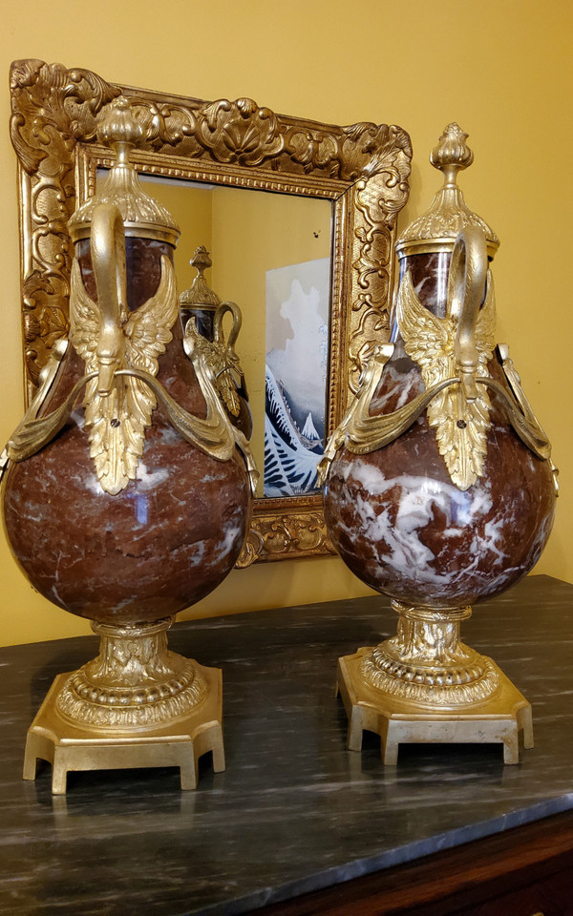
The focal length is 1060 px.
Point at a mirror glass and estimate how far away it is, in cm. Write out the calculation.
Position in the image: (269, 305)
Endpoints: (232, 188), (315, 491)
Size in the image = √((315 − 232)² + (491 − 188)²) = 314 px
Actual size ≈ 32.9 cm
Depth = focal length × actual size / size in the image = 1060 × 32.9 / 314 = 111.1 cm
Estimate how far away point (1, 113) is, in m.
0.981
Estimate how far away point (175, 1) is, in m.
1.040
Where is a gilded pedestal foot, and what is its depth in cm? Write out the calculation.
Position in the image: (129, 711)
Endpoints: (28, 736), (221, 688)
Size in the image = √((221 − 28)² + (736 − 688)²) = 199 px
Actual size ≈ 15.3 cm
Depth = focal length × actual size / size in the image = 1060 × 15.3 / 199 = 81.5 cm
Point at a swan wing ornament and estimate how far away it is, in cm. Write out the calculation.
Position in the image: (125, 392)
Endpoints: (112, 493), (163, 257)
Size in the image = √((163 − 112)² + (493 − 257)²) = 241 px
Actual size ≈ 17.6 cm
Depth = focal length × actual size / size in the image = 1060 × 17.6 / 241 = 77.4 cm
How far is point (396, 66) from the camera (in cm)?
117.2
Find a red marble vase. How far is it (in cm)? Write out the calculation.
Position in the image: (425, 502)
Endpoints: (408, 259), (451, 608)
Size in the image = √((451 − 408)² + (608 − 259)²) = 352 px
Actual size ≈ 27.2 cm
Depth = focal length × actual size / size in the image = 1060 × 27.2 / 352 = 81.9 cm
